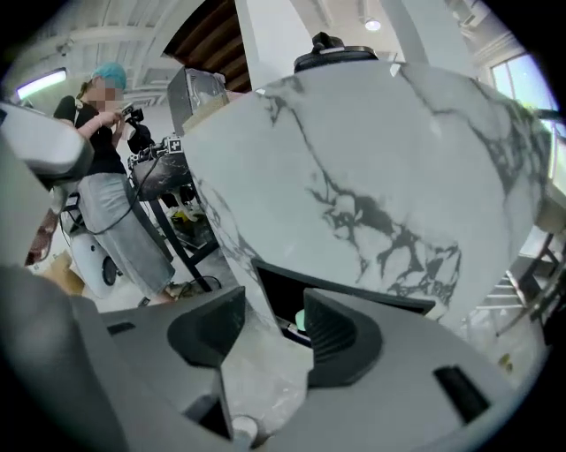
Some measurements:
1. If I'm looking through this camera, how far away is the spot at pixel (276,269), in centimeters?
about 20.0 cm
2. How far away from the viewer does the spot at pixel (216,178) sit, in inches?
about 6.6 in
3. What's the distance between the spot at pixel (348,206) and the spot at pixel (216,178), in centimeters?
about 16.3 cm
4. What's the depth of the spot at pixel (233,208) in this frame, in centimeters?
about 18.2 cm
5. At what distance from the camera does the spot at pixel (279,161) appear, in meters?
about 0.112 m
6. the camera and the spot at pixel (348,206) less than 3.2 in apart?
no
